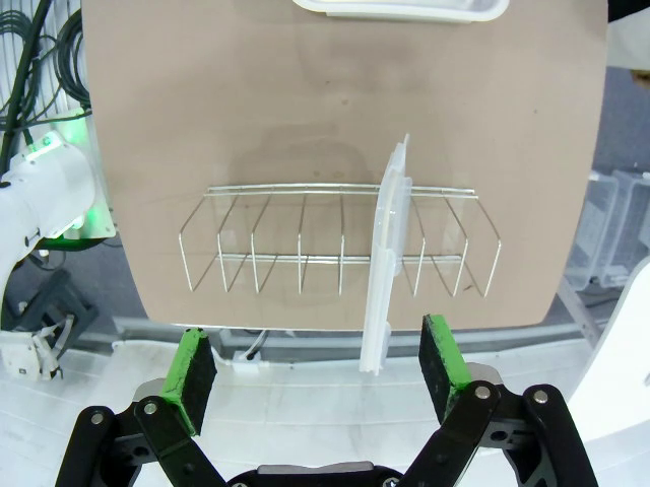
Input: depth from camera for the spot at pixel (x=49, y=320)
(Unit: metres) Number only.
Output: 1.715
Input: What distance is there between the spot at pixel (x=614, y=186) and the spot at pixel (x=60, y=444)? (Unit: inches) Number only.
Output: 110.4
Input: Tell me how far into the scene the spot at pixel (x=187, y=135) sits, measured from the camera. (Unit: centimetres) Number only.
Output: 37.4
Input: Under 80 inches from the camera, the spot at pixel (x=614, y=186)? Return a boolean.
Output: true
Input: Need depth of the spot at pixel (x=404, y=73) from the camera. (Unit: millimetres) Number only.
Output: 335
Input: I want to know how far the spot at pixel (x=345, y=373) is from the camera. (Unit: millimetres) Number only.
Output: 1657
